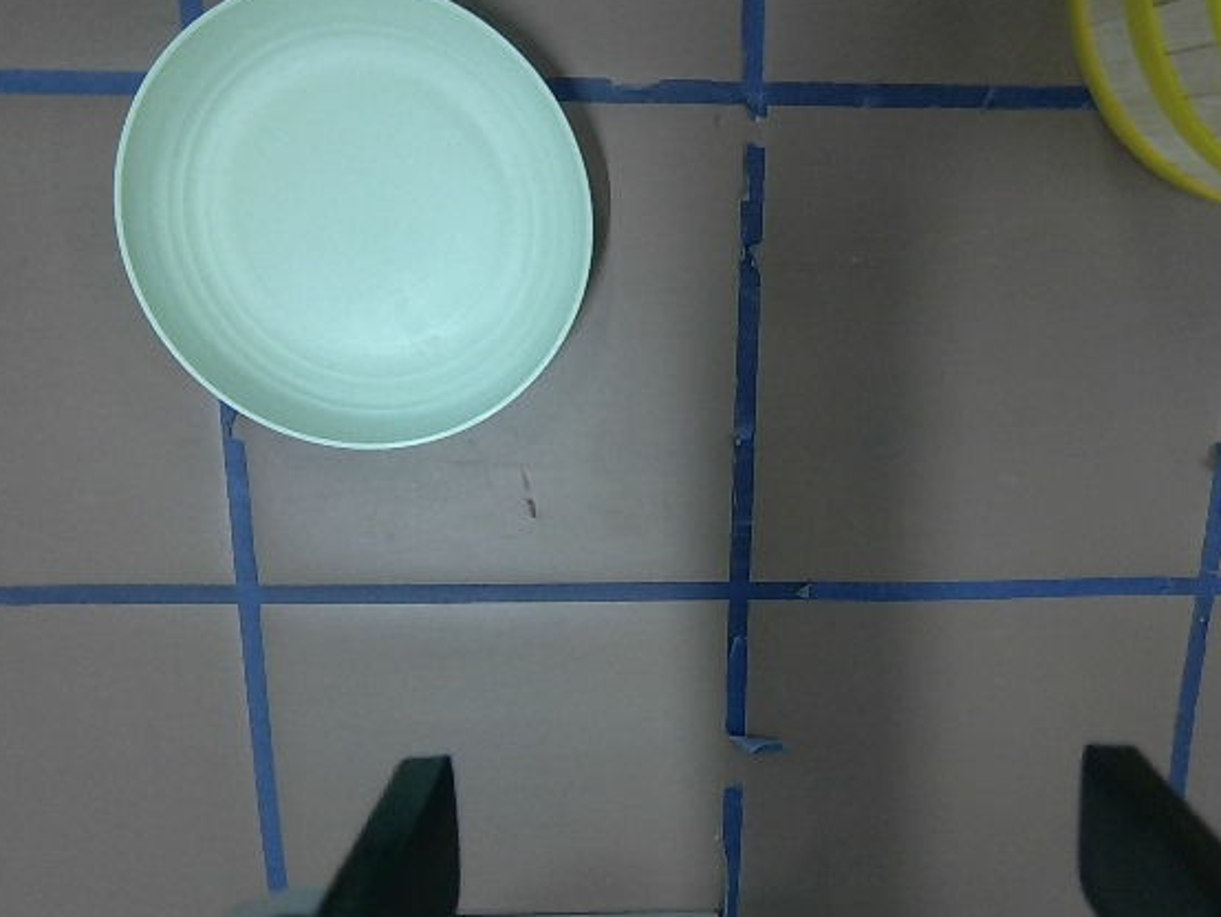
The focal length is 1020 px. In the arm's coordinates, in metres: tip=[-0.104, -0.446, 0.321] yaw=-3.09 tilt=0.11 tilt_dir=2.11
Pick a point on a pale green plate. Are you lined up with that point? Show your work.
Pale green plate: at (351, 188)
Spot straight below the gripper: (676, 389)
Offset right in the image ≈ -0.140 m
Offset up in the image ≈ 0.096 m
Image right, in the arm's axes = (cos(yaw), sin(yaw)) = (cos(-3.09), sin(-3.09)) = (-0.999, -0.052)
Image up, in the arm's axes = (-sin(yaw), cos(yaw)) = (0.052, -0.999)
Move = offset right * image right + offset up * image up = -0.140 * (-0.999, -0.052) + 0.096 * (0.052, -0.999) = (0.145, -0.089) m
New position = tip + move = (-0.104, -0.446) + (0.145, -0.089) = (0.041, -0.535) m
Length of the move = sqrt(0.145^2 + (-0.089)^2) = 0.170 m
Lined up (within 0.02 m)? 0.170 >= 0.02, so no
